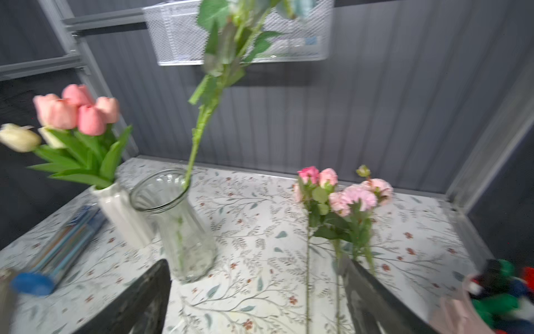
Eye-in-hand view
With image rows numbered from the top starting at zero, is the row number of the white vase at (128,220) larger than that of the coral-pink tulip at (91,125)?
Yes.
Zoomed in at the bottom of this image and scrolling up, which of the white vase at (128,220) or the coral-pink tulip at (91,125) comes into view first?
The white vase.
